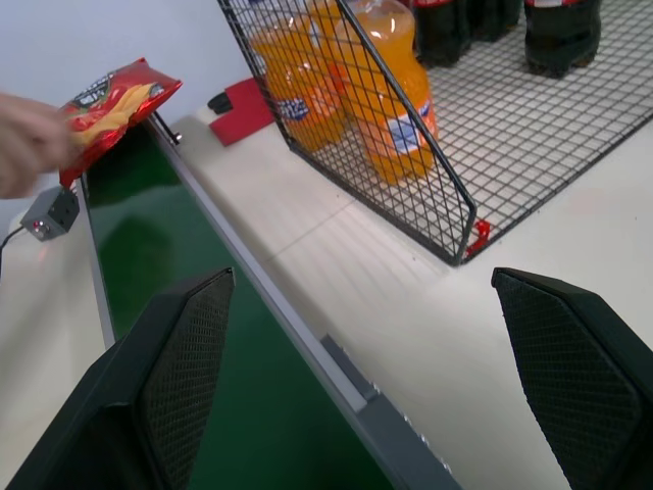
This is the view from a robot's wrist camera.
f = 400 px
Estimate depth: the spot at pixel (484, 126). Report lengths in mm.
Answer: about 354 mm
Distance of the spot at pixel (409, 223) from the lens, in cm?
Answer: about 31.0 cm
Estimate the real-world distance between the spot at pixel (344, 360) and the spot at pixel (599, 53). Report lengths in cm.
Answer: about 39.2 cm
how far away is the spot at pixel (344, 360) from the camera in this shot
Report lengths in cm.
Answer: about 16.7 cm
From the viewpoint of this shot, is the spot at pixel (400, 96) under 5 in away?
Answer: no
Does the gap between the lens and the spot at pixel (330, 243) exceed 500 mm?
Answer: no
